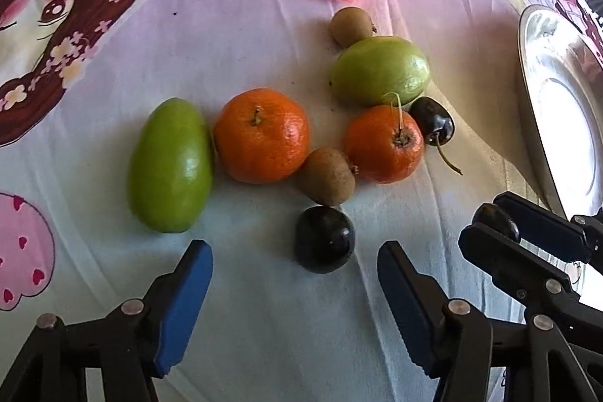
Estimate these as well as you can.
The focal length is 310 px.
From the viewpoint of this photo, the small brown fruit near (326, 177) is thirteen centimetres away.
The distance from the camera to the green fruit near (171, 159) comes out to eleven centimetres.
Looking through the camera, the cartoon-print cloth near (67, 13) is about fourteen centimetres away.
